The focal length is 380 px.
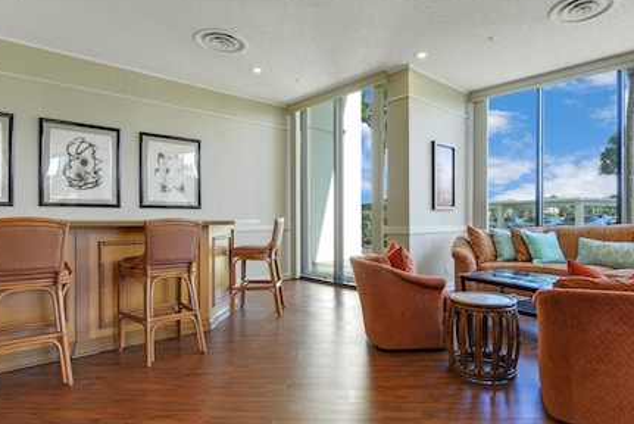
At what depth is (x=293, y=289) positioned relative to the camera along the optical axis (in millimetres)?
5671

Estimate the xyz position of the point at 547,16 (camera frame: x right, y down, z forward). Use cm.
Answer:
(219, -184, 346)

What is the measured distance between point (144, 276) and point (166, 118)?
314 centimetres

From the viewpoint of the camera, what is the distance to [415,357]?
2.81 m

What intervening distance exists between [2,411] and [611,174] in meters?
6.17

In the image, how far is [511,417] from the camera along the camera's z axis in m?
1.90

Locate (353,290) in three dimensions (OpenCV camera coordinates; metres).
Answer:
(0.56, 1.14, 5.44)

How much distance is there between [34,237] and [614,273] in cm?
487

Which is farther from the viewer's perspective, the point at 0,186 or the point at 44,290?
the point at 0,186

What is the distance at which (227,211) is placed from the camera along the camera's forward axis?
6024mm

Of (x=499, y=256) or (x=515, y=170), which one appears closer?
(x=499, y=256)

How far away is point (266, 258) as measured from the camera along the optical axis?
423 centimetres

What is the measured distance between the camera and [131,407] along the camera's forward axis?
2.24 m

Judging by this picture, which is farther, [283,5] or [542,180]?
[542,180]

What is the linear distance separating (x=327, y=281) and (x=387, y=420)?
416 centimetres

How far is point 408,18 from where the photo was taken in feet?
11.8

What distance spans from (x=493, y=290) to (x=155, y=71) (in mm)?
5024

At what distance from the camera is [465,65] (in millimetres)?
4704

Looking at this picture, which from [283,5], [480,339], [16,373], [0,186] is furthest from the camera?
[0,186]

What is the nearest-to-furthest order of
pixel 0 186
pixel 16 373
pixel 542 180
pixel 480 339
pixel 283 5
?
pixel 480 339, pixel 16 373, pixel 283 5, pixel 0 186, pixel 542 180

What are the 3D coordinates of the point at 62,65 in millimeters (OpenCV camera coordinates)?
(-2868, -1663, 4756)

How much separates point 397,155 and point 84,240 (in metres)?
3.50

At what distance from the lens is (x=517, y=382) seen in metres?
2.32
